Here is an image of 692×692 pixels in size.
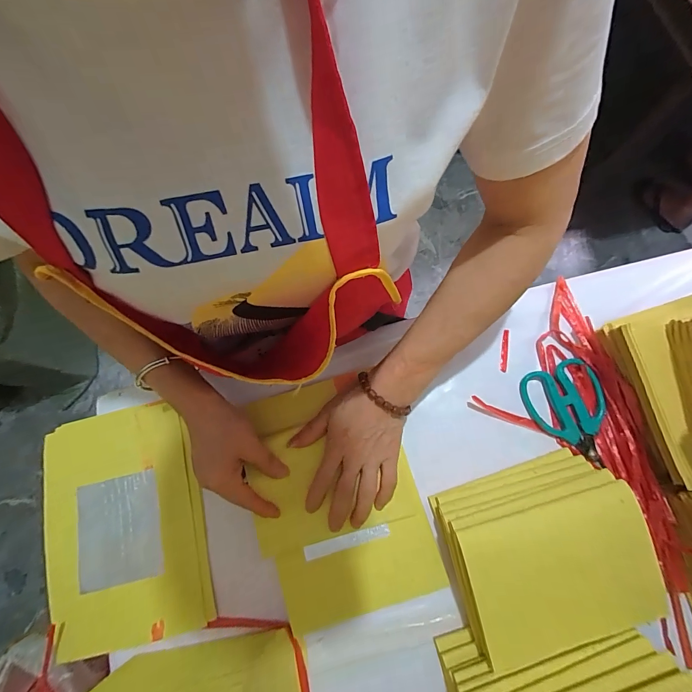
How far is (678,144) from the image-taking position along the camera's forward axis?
4.572 ft

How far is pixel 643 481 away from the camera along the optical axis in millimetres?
349

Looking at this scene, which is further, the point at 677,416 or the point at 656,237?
the point at 656,237

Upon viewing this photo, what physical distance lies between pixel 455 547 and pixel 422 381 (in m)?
0.175

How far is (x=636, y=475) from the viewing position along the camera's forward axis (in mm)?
353

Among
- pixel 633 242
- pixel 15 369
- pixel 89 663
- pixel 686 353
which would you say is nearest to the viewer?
pixel 686 353

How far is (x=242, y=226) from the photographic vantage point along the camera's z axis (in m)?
0.165

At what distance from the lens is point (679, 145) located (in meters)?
1.389

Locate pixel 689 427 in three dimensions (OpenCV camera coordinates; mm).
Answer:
(320, 76, 320)

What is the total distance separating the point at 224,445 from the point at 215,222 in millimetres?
227

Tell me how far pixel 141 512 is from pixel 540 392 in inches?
17.98

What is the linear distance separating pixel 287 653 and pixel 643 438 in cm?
40.7

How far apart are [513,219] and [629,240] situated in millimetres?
1599

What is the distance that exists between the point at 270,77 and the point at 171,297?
0.354 feet

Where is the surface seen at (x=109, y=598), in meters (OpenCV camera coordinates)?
(-0.239, 0.256, 0.355)

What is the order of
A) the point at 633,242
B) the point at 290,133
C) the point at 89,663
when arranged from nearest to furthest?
1. the point at 290,133
2. the point at 89,663
3. the point at 633,242

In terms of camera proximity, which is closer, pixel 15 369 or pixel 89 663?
pixel 89 663

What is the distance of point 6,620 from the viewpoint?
115.5cm

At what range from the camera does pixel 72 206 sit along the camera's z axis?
15.1cm

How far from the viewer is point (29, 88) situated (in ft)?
0.416

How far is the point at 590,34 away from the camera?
17.7cm

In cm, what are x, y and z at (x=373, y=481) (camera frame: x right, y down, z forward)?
(2.8, 13.5, 34.7)
